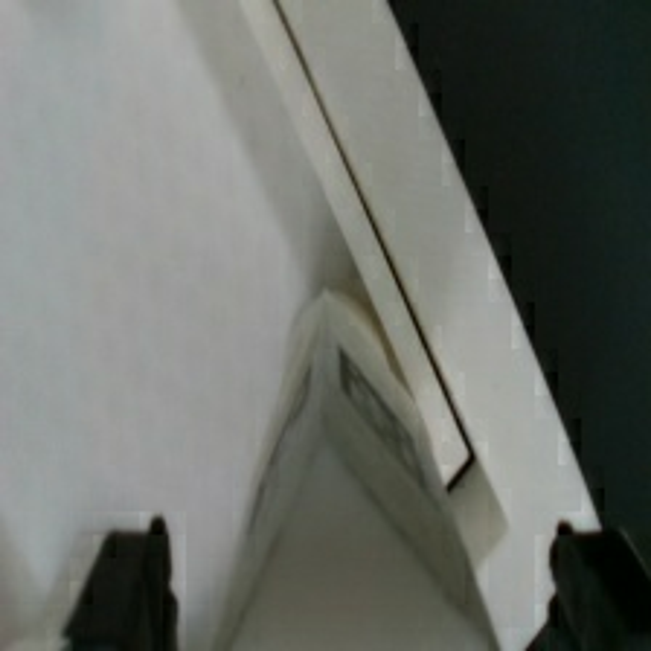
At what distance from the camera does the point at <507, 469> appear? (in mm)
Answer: roughly 124 mm
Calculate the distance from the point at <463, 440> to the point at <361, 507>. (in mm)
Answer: roughly 72 mm
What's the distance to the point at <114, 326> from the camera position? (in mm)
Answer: roughly 145 mm
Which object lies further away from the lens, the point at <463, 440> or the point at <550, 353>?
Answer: the point at <550, 353>
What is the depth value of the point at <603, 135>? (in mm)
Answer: roughly 142 mm
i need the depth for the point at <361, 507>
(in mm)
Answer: roughly 60 mm
